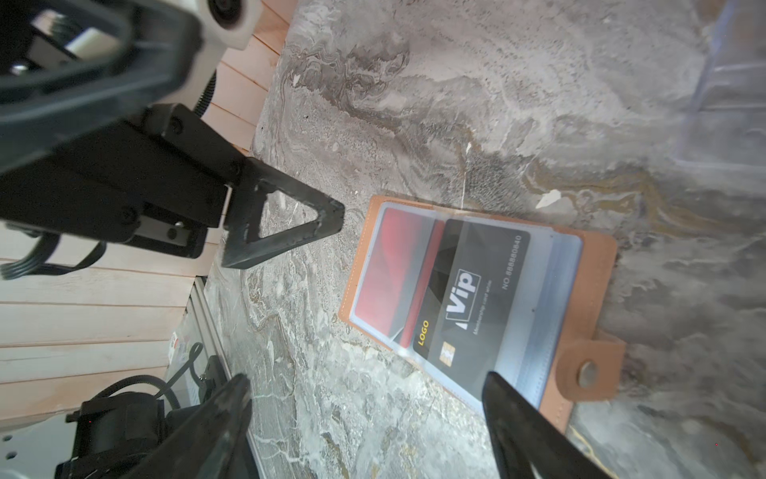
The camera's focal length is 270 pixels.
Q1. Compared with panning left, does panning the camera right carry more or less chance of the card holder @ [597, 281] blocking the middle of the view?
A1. More

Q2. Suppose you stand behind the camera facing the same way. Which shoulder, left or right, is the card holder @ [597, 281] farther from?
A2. Left

